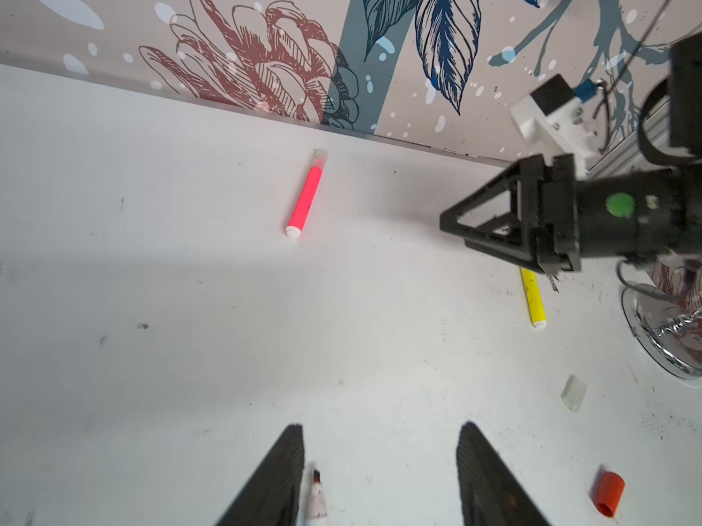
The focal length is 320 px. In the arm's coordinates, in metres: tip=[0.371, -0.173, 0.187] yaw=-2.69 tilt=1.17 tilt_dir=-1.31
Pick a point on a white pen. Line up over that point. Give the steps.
White pen: at (316, 507)
Going straight down, the gripper lands at: (280, 483)
Error right in the picture ≈ 0.024 m
Error up in the picture ≈ -0.013 m
Picture right, in the arm's axes = (cos(yaw), sin(yaw)) = (cos(-2.69), sin(-2.69)) = (-0.900, -0.436)
Picture up, in the arm's axes = (-sin(yaw), cos(yaw)) = (0.436, -0.900)
Move = error right × picture right + error up × picture up = 0.024 × (-0.900, -0.436) + (-0.013) × (0.436, -0.900) = (-0.027, 0.001) m
New position = tip + move = (0.371, -0.173) + (-0.027, 0.001) = (0.344, -0.172) m
Distance to move = √((-0.027)² + 0.001²) = 0.027 m
Lined up before moving (within 0.02 m)? 0.027 ≥ 0.02, so no
